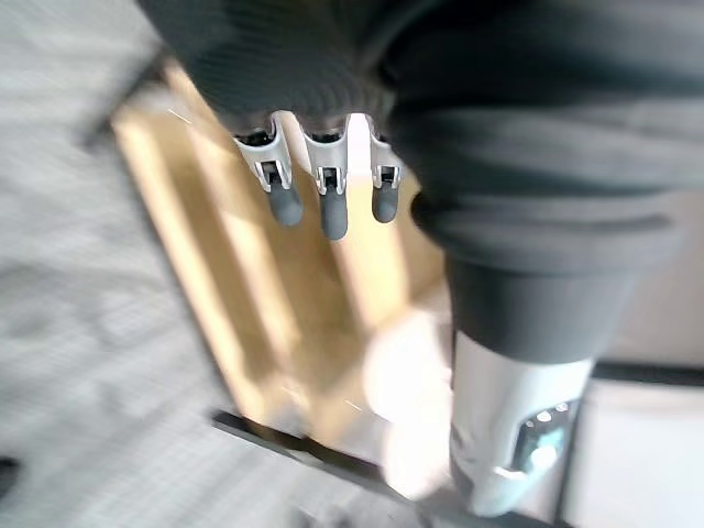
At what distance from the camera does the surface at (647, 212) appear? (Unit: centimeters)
The camera is 4.7 cm from the surface at (647, 212).
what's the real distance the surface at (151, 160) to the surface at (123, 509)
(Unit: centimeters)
Just about 54.7 cm.
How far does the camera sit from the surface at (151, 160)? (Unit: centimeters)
Approximately 49.8 cm.
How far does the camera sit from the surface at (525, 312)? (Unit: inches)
The surface at (525, 312) sits about 2.2 in away.
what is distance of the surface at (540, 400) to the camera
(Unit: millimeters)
Close to 81 mm.
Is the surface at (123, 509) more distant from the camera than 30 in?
no
